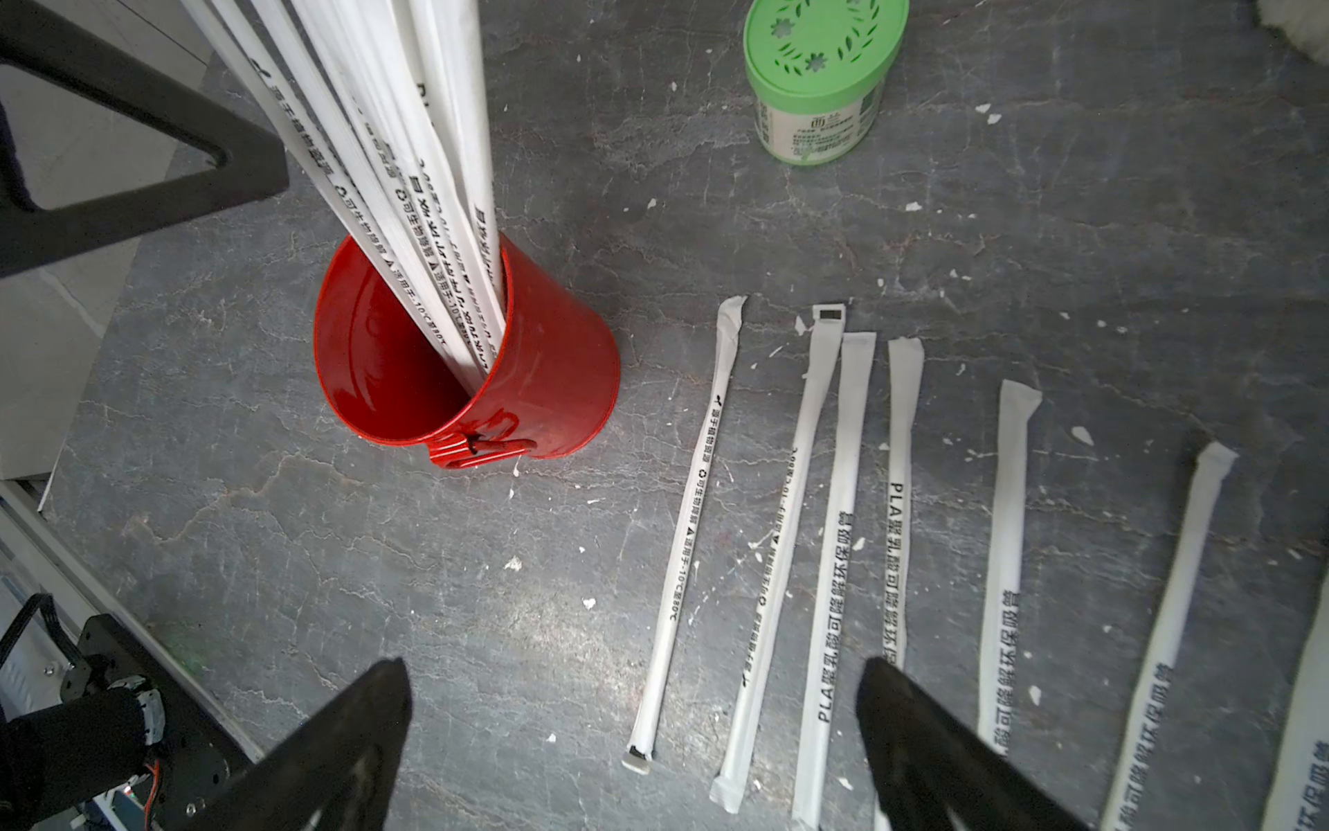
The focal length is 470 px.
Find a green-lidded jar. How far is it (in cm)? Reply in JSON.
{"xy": [819, 47], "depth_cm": 20.6}
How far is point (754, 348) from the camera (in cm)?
24.9
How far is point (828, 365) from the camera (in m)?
0.23
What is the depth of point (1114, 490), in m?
0.20
